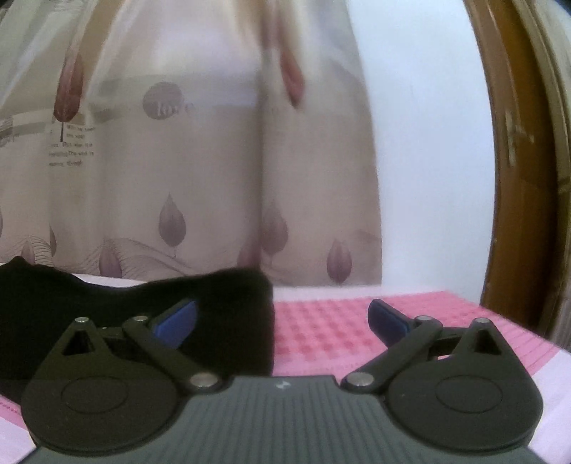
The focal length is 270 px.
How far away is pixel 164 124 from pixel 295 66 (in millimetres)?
256

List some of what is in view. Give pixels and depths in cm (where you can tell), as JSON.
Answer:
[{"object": "bare pink checked cloth", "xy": [321, 332], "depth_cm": 31.3}, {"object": "black garment", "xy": [200, 303]}]

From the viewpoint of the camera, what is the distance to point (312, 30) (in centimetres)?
39.9

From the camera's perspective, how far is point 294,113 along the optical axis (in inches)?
16.02

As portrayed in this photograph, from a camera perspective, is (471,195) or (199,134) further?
(471,195)

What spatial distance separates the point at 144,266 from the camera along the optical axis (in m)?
0.446

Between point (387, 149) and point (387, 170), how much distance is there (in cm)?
4.3

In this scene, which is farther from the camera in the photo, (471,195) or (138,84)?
(471,195)

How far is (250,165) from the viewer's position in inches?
17.67

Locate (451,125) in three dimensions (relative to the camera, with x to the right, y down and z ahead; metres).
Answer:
(0.398, -0.274, 0.505)

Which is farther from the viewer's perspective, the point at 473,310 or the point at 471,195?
the point at 471,195

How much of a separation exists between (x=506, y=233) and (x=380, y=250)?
1.557 ft

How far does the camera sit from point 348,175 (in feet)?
1.536

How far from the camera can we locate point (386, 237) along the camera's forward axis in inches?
20.37

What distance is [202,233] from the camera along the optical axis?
456mm

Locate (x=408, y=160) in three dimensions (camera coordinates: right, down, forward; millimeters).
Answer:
(258, -167, 499)

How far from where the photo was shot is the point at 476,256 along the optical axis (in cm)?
58.2

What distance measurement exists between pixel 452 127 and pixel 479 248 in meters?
0.326
